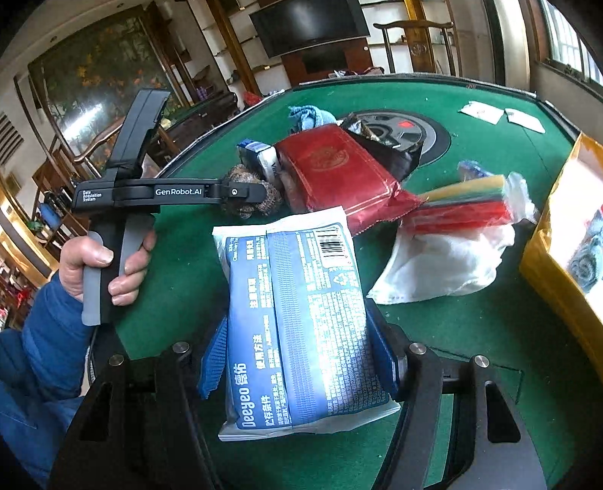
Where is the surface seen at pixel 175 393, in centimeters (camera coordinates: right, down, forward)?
(-3.7, 4.3, 5.1)

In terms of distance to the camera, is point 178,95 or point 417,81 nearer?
point 417,81

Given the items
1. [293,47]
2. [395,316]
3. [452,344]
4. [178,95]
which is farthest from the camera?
[178,95]

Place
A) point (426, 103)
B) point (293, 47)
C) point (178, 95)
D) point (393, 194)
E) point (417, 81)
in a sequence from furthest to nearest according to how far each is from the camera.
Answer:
point (178, 95)
point (293, 47)
point (417, 81)
point (426, 103)
point (393, 194)

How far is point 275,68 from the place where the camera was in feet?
7.136

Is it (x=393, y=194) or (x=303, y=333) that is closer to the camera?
(x=303, y=333)

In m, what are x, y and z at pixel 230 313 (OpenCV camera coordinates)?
(-0.032, 0.031, 0.100)

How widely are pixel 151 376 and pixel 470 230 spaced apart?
16.6 cm

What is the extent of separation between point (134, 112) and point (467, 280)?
9.54 inches

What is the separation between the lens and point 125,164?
0.128 meters

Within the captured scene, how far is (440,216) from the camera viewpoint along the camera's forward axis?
125mm

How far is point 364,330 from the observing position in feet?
0.318

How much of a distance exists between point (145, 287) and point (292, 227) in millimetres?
199

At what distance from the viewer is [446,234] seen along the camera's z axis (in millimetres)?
121

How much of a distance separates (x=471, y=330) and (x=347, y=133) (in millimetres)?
200

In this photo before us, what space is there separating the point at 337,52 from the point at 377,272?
253.8 cm

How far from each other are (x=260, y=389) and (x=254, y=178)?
0.193m

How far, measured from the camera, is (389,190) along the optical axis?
154 millimetres

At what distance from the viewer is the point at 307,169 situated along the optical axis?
0.609ft

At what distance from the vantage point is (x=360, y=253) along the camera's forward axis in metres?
0.166

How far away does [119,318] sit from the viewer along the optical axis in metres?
0.196

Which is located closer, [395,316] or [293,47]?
[395,316]

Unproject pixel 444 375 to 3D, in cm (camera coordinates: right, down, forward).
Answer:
(5.1, 4.7, 6.2)
